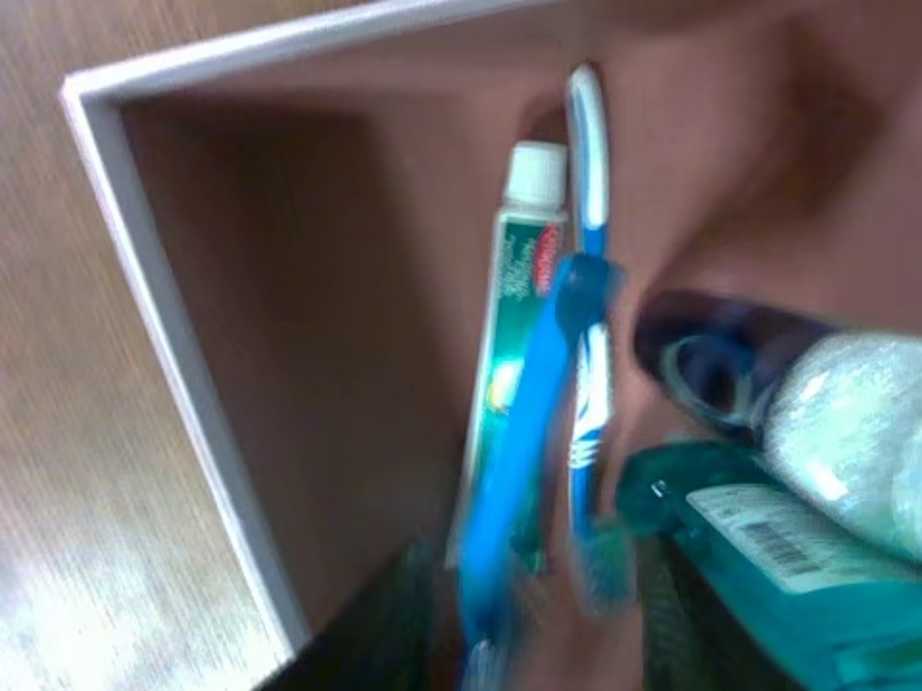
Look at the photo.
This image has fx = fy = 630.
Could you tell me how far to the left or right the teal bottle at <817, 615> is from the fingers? Roughly 6.3 cm right.
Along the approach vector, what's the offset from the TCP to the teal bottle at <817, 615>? 2.3 cm forward.
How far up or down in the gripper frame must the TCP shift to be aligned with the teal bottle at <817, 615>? 3.5 cm down in the tool frame.
